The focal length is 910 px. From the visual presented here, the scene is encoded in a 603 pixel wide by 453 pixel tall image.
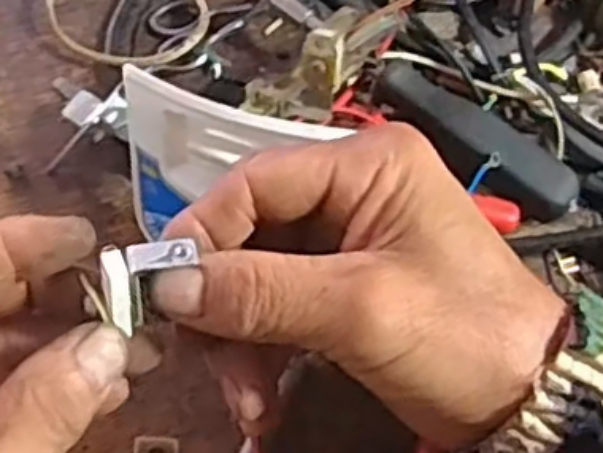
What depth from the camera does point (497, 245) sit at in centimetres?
26.5

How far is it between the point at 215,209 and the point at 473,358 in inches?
3.36

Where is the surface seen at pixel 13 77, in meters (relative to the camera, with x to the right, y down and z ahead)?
(-0.135, -0.070, 0.428)

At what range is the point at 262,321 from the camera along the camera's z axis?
251mm

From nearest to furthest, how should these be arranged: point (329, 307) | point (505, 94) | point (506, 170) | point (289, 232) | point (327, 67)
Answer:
point (329, 307)
point (289, 232)
point (327, 67)
point (506, 170)
point (505, 94)

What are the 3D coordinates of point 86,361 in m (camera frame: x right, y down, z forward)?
(-0.059, 0.037, 0.253)

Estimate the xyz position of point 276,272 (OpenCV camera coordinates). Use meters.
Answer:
(-0.007, 0.013, 0.253)

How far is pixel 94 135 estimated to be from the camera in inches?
15.11

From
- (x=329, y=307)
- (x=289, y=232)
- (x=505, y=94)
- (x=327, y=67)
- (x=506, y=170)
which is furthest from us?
(x=505, y=94)

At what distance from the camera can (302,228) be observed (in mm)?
289

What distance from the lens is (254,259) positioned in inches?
10.10

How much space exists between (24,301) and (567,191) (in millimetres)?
228

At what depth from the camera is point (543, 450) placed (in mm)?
255

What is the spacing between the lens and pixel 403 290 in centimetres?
24.8

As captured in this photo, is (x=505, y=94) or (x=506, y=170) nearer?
(x=506, y=170)

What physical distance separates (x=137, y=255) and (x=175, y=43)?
193mm

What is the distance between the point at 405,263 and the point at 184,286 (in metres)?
0.062

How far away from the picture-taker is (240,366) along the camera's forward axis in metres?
0.276

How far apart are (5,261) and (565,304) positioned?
0.157m

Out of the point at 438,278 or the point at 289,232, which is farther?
the point at 289,232

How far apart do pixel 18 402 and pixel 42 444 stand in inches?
0.48

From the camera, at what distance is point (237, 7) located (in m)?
0.445

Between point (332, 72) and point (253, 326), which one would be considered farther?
point (332, 72)
